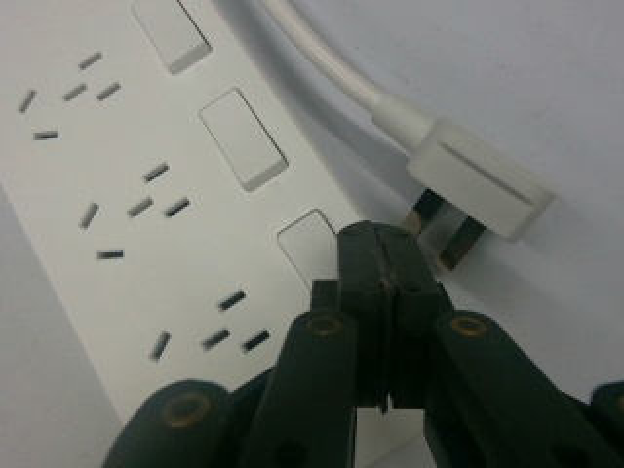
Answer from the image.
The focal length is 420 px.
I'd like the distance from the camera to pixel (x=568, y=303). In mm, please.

124 millimeters

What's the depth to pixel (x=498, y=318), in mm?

127 millimeters

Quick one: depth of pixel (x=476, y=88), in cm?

13.9 centimeters

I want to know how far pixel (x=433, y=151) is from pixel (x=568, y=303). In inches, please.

2.6 inches

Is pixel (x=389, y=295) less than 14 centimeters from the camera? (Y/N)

Y

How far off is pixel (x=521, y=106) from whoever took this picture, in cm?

13.6 centimeters

